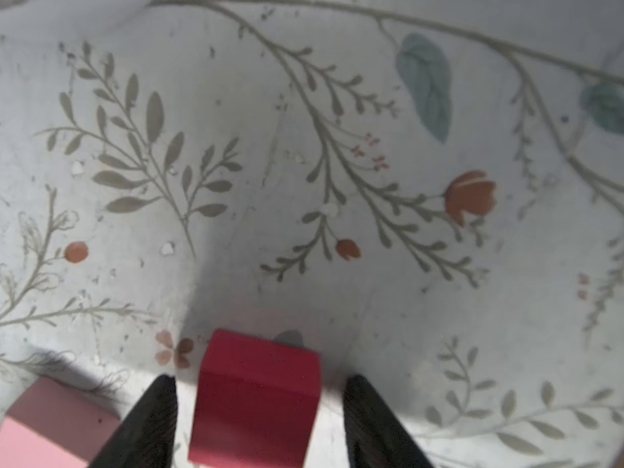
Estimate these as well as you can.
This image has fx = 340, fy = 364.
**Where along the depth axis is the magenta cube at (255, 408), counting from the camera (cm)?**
That's 8.6 cm.

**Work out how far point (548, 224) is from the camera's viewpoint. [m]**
Looks like 0.089 m.

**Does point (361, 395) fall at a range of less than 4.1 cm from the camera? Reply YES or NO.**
NO

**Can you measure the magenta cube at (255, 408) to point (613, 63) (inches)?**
Roughly 4.2 in.

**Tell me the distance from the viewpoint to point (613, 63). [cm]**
Its depth is about 7.9 cm.

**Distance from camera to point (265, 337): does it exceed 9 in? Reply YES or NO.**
NO

